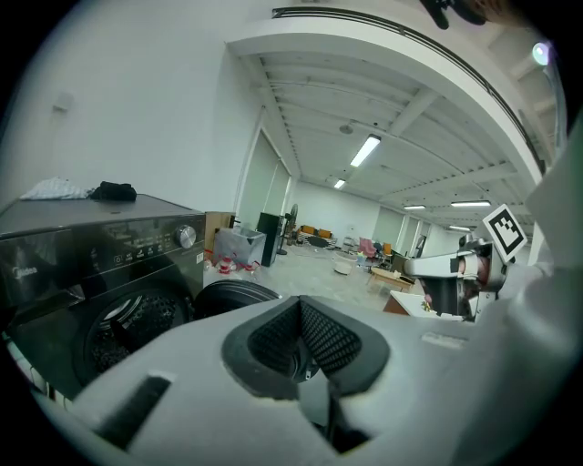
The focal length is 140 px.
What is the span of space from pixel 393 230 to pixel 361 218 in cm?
176.1

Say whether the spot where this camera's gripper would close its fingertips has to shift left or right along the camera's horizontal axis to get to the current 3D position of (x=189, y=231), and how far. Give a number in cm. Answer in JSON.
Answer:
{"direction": "left", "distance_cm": 31.9}

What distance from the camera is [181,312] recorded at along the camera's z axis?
0.34m

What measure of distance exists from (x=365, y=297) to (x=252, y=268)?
2.28 m

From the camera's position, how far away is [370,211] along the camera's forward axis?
553.4cm

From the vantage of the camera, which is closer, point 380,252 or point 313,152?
point 313,152

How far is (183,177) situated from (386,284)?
4.47 metres

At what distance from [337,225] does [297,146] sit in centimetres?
363.8

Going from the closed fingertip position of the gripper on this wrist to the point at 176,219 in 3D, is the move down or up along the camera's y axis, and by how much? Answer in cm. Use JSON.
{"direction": "up", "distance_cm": 8.3}

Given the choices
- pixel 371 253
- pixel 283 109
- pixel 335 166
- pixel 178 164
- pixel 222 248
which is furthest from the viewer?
pixel 371 253

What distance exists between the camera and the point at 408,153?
77.43 inches

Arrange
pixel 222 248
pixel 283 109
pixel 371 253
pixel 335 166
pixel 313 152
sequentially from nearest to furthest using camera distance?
pixel 222 248, pixel 283 109, pixel 313 152, pixel 335 166, pixel 371 253

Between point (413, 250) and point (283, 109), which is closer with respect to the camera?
point (283, 109)

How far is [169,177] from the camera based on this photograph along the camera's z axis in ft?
2.70

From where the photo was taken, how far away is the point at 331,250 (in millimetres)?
5477

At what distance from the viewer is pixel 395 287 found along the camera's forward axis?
9.942ft

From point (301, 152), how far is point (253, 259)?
3287 mm

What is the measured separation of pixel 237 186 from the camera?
1835 millimetres

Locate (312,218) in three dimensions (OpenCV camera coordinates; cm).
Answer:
(81.3, -51.5, 589.8)

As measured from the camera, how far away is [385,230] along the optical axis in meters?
5.59

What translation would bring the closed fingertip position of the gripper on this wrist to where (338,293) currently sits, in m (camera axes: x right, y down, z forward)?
(0.797, 1.094, 2.203)

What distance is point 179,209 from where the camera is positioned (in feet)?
1.25

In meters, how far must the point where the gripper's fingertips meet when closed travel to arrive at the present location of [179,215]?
0.40

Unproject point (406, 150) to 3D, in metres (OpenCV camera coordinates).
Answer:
(2.102, -1.501, 1.922)

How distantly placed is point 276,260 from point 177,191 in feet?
8.30

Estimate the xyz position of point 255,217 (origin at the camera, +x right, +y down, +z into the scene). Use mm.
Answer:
(-927, -307, 3221)
